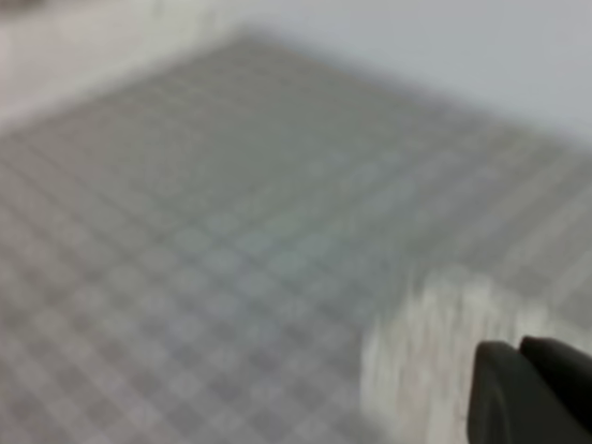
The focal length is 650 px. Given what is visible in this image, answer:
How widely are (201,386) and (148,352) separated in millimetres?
57

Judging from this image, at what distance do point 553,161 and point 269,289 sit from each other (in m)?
0.339

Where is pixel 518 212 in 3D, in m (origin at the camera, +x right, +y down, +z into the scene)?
(0.209, -0.008, 0.629)

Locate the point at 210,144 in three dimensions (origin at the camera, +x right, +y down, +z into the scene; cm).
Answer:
(-9.8, -8.9, 75.1)

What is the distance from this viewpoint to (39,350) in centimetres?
51.4

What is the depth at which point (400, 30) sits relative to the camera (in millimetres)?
852

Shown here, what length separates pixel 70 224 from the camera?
643 millimetres

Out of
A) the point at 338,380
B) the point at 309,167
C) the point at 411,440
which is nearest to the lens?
the point at 411,440

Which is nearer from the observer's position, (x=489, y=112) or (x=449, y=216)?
(x=449, y=216)

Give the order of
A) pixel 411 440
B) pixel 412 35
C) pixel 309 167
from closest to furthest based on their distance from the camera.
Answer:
pixel 411 440
pixel 309 167
pixel 412 35

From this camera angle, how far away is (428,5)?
2.641 feet

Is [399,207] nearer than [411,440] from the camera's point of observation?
No

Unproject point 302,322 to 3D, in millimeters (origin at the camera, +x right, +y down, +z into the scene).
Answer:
(6, 82, 529)

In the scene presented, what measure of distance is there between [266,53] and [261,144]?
9.63 inches

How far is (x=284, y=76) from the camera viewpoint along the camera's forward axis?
2.888ft

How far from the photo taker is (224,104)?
82.6 centimetres

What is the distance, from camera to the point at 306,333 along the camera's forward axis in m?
0.519

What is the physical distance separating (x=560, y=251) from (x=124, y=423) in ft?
1.288

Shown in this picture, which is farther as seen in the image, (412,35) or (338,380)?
(412,35)

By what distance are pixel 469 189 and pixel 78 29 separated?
704 mm

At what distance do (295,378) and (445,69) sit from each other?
49.9 cm

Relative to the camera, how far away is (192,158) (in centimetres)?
73.0

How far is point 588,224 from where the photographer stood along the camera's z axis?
2.004 feet
